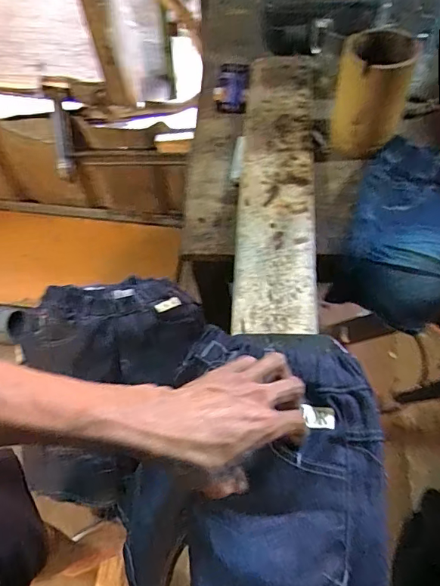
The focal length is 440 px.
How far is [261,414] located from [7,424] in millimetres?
185

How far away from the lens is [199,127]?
72.7 centimetres

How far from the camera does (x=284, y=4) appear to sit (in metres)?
0.769

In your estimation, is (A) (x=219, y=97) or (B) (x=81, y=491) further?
(B) (x=81, y=491)

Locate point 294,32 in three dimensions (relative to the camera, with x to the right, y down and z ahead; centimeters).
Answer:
(12.8, -44.9, 76.7)

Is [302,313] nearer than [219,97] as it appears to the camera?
Yes

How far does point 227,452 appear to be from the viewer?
1.108 feet

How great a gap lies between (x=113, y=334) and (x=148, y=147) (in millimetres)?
679

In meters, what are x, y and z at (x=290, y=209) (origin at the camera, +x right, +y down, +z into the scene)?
(0.094, -0.111, 0.593)

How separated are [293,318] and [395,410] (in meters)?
1.017

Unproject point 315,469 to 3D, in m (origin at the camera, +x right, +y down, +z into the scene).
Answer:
(0.089, 0.165, 0.416)

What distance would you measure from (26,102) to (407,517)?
1.683 meters

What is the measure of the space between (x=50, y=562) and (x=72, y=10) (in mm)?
1612

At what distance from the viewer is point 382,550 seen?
0.393 metres

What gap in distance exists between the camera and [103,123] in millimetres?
1428

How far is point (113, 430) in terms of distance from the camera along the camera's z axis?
0.305 meters

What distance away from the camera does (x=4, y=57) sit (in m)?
1.350

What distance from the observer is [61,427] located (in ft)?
0.974

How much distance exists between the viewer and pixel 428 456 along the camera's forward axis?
129.8 cm

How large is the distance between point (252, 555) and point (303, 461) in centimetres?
9.1

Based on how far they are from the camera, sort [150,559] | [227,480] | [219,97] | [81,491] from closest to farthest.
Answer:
[227,480], [150,559], [219,97], [81,491]

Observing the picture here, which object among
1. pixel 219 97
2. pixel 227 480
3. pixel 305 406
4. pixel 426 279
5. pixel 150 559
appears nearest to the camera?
pixel 227 480
